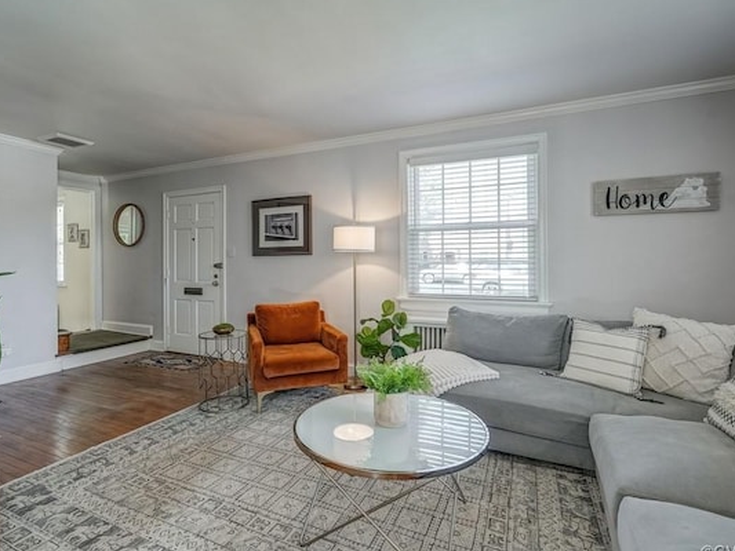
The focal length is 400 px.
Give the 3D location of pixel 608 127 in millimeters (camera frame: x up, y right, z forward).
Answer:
(1116, 1810, 3148)

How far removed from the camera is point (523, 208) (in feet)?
11.2

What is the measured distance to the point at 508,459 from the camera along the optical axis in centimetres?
241

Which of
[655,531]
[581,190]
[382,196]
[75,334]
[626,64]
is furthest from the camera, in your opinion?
[75,334]

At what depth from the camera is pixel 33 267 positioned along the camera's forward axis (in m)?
3.97

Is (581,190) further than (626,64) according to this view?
Yes

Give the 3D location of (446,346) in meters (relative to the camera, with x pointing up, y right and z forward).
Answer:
(-0.54, 0.60, 3.14)

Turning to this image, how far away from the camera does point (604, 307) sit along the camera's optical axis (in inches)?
125

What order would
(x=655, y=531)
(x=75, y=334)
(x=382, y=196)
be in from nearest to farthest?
(x=655, y=531), (x=382, y=196), (x=75, y=334)

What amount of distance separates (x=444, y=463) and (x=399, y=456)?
17 cm

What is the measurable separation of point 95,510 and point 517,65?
3363 mm

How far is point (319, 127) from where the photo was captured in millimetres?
3633

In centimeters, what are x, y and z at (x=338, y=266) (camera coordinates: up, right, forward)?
(9, -30, 410)

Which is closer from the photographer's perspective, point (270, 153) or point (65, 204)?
point (270, 153)

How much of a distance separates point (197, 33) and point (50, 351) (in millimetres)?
3779

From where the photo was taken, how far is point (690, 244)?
2961 mm

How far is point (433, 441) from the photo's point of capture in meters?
1.68

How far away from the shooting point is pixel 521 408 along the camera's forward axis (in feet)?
7.49

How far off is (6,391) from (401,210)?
3955mm

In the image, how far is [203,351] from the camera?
4845 mm

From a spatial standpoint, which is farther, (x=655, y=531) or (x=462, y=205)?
(x=462, y=205)

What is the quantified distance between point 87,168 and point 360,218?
148 inches

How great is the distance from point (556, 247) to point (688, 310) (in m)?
0.95
